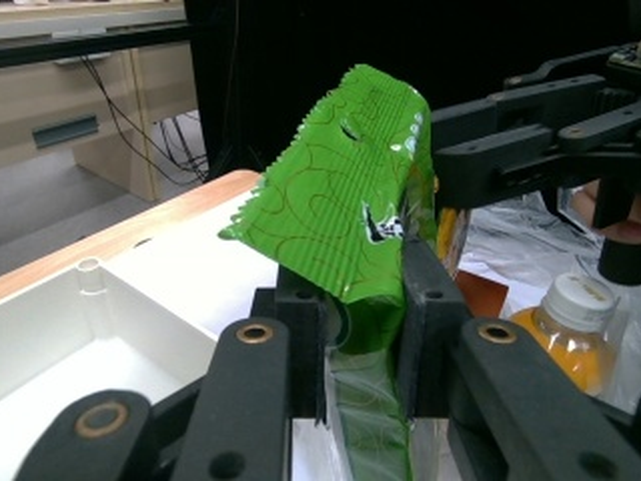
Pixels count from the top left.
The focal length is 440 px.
> Please identify which of pixel (x=47, y=239) and pixel (x=337, y=311) is nearest the camera.
Pixel (x=337, y=311).
> Please verify whether the lens is less than 10 centimeters from pixel (x=407, y=117).
No.
> Tell me the depth offset from pixel (x=59, y=319) to pixel (x=133, y=233).
20.5 centimeters.
> What's the as-the-crow-flies distance from pixel (x=133, y=233) to pixel (x=333, y=227)?
52.6 centimeters.
> depth from camera for pixel (x=439, y=369)
8.1 centimeters.
